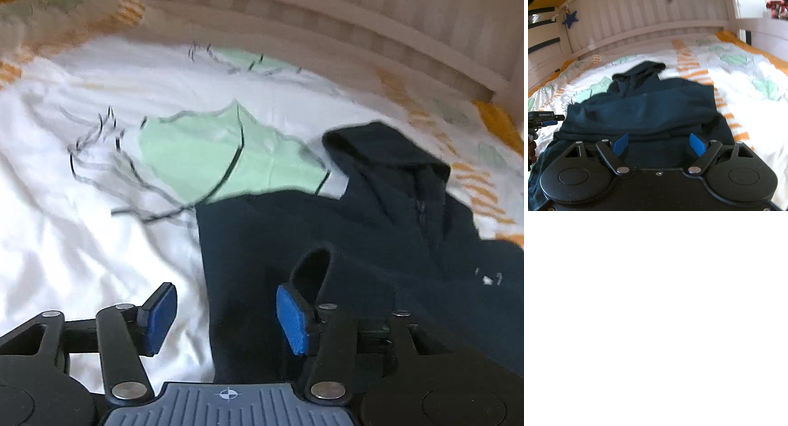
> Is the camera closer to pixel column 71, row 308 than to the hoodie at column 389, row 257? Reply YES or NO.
YES
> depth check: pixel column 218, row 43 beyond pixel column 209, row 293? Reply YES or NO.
YES
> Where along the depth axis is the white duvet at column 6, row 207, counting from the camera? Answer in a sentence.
It's roughly 190mm from the lens.
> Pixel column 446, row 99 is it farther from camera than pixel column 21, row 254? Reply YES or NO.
YES
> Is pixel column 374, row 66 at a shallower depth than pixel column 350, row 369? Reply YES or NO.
NO
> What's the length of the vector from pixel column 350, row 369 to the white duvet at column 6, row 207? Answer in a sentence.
That's roughly 240mm.
